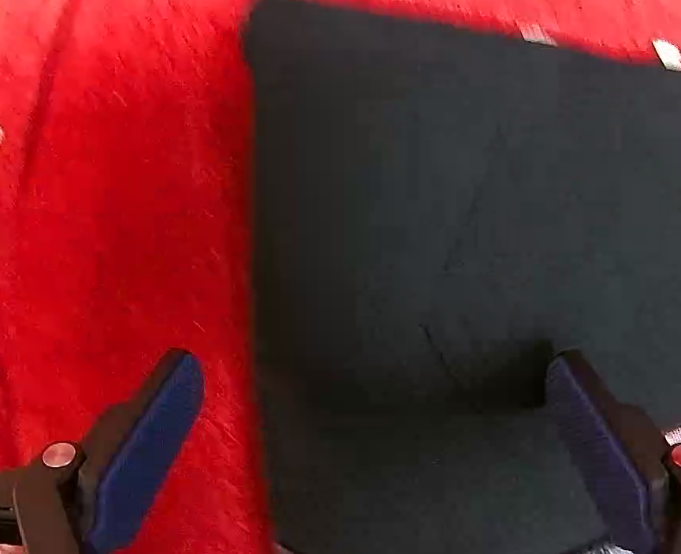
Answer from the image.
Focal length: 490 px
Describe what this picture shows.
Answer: A large dark grey, soft-looking item lies on fuzzy red fabric, with two blue-padded gripper fingers at the bottom of the view.
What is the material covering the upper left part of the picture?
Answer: Fuzzy red fabric
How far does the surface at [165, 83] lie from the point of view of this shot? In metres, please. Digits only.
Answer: 0.197
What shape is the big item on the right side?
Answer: It looks roughly rectangular with rounded corners.
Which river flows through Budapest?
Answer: The Danube
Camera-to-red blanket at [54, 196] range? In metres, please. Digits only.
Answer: 0.188
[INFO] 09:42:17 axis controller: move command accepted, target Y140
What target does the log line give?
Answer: The target in the log line is Y140.
